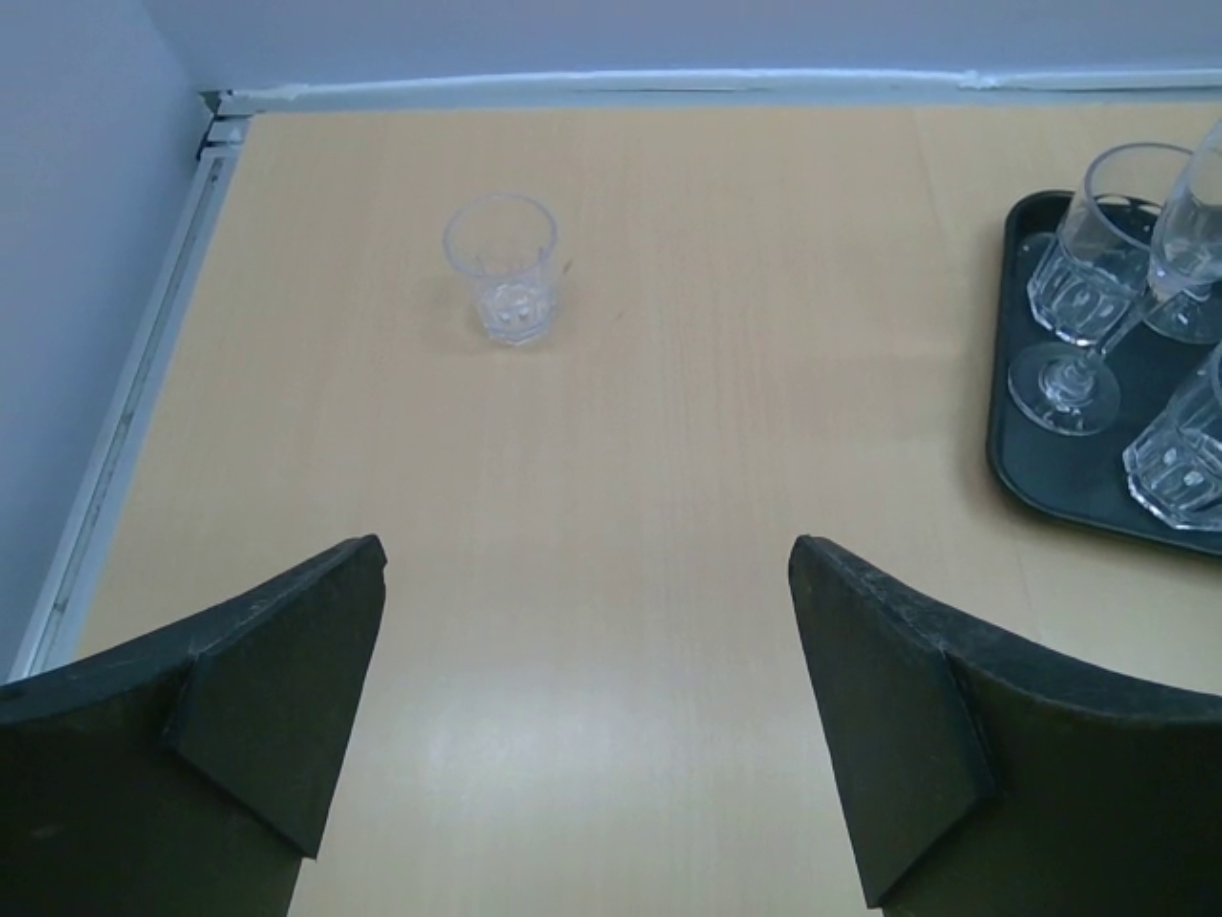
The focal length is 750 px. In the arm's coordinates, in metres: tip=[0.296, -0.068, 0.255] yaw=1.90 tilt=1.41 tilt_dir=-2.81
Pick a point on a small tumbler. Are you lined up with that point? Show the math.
Small tumbler: pixel (503, 237)
Where the gripper would land if lowered straight down: (618, 750)
Gap right in the picture ≈ -0.070 m
Gap up in the picture ≈ 0.300 m
Picture right, in the arm's axes = (cos(yaw), sin(yaw)) = (cos(1.90), sin(1.90)) = (-0.323, 0.946)
Picture up, in the arm's axes = (-sin(yaw), cos(yaw)) = (-0.946, -0.323)
Move = gap right * picture right + gap up * picture up = -0.070 * (-0.323, 0.946) + 0.300 * (-0.946, -0.323) = (-0.261, -0.163) m
Target = tip + move = (0.296, -0.068) + (-0.261, -0.163) = (0.035, -0.231) m
Length of the move = sqrt((-0.261)^2 + (-0.163)^2) = 0.308 m
Lined up (within 0.02 m)? 0.308 >= 0.02, so no
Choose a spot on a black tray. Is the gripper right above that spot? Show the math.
Black tray: pixel (1066, 476)
Where the gripper would land if lowered straight down: (618, 750)
Gap right in the picture ≈ 0.252 m
Gap up in the picture ≈ 0.142 m
Picture right, in the arm's axes = (cos(yaw), sin(yaw)) = (cos(1.90), sin(1.90)) = (-0.323, 0.946)
Picture up, in the arm's axes = (-sin(yaw), cos(yaw)) = (-0.946, -0.323)
Move = gap right * picture right + gap up * picture up = 0.252 * (-0.323, 0.946) + 0.142 * (-0.946, -0.323) = (-0.216, 0.193) m
Target = tip + move = (0.296, -0.068) + (-0.216, 0.193) = (0.080, 0.125) m
Length of the move = sqrt((-0.216)^2 + 0.193^2) = 0.290 m
Lined up (within 0.02 m)? 0.290 >= 0.02, so no
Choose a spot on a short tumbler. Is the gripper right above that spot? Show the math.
Short tumbler: pixel (1173, 463)
Where the gripper would land if lowered straight down: (618, 750)
Gap right in the picture ≈ 0.292 m
Gap up in the picture ≈ 0.133 m
Picture right, in the arm's axes = (cos(yaw), sin(yaw)) = (cos(1.90), sin(1.90)) = (-0.323, 0.946)
Picture up, in the arm's axes = (-sin(yaw), cos(yaw)) = (-0.946, -0.323)
Move = gap right * picture right + gap up * picture up = 0.292 * (-0.323, 0.946) + 0.133 * (-0.946, -0.323) = (-0.220, 0.233) m
Target = tip + move = (0.296, -0.068) + (-0.220, 0.233) = (0.076, 0.165) m
Length of the move = sqrt((-0.220)^2 + 0.233^2) = 0.320 m
Lined up (within 0.02 m)? 0.320 >= 0.02, so no
